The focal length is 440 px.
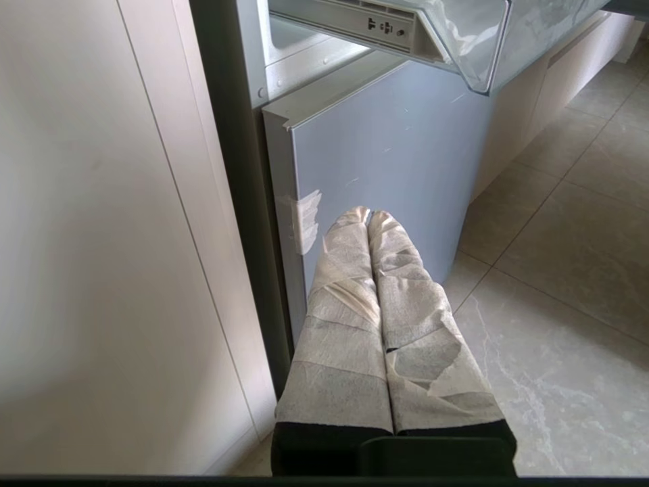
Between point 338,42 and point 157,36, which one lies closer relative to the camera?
point 157,36

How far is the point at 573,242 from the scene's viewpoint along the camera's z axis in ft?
4.66

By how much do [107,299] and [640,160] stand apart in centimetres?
196.9

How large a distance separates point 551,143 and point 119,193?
1.83 meters

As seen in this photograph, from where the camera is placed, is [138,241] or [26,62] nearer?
[26,62]

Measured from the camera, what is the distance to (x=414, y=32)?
389 mm

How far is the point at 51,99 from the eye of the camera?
333mm

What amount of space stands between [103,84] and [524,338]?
1.15m

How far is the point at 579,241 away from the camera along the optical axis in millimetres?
1424

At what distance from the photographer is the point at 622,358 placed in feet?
3.69

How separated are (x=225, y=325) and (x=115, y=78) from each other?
1.283 ft

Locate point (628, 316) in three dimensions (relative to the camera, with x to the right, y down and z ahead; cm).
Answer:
(83.6, 20.2, 121.3)

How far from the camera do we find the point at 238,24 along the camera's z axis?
1.374ft

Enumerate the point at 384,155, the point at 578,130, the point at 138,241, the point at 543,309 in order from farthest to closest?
the point at 578,130, the point at 543,309, the point at 384,155, the point at 138,241

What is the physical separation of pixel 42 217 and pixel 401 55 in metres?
0.34

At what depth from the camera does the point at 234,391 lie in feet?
2.56

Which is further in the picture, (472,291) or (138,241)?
(472,291)

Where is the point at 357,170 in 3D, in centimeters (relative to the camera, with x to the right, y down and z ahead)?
(4.3, -9.8, 59.9)

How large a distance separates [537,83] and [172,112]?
1.33 m

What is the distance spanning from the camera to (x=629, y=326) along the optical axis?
1.19 metres

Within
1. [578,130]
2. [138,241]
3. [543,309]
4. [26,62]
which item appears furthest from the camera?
[578,130]

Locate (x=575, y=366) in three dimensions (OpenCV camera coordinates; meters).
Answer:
(0.634, 0.311, 1.114)

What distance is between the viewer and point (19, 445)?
458mm
